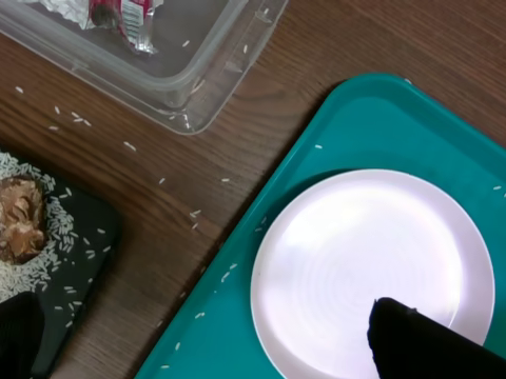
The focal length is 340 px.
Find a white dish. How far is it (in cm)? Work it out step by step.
Location: (373, 238)
Endpoints: (252, 310), (481, 236)
Size in the image = √((481 - 252)² + (310 - 236)²) = 241 px
Physical size ≈ 19.1 cm
Depth = focal length × physical size / size in the image = 340 × 19.1 / 241 = 26.9 cm
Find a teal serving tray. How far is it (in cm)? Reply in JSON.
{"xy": [381, 126], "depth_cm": 27.8}
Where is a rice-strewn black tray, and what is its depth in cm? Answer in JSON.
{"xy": [93, 212], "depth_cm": 27.1}
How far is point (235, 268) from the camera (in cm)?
27.6
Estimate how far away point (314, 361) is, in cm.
27.6
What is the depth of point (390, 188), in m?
0.276
